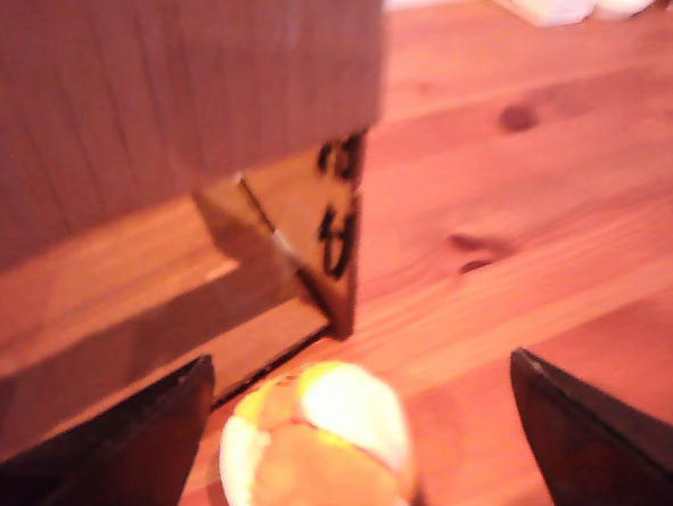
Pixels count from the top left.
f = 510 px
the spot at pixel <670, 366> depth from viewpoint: 8in
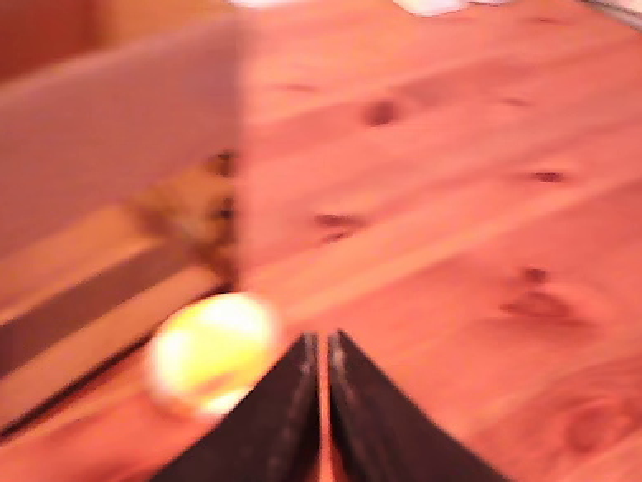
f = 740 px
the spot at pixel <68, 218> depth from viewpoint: 12in
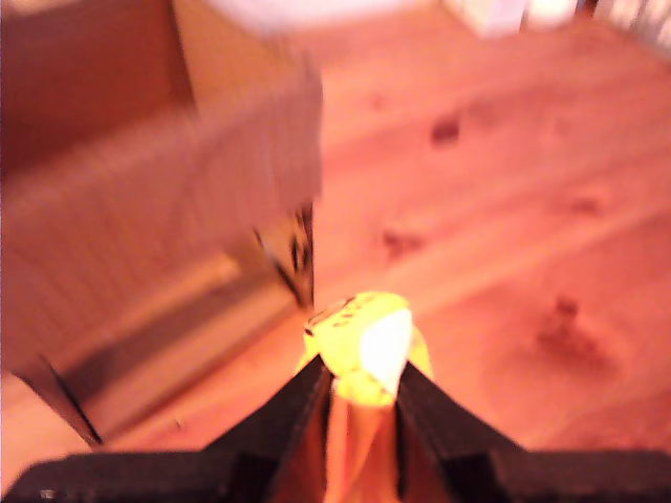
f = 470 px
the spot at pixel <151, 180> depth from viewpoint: 6in
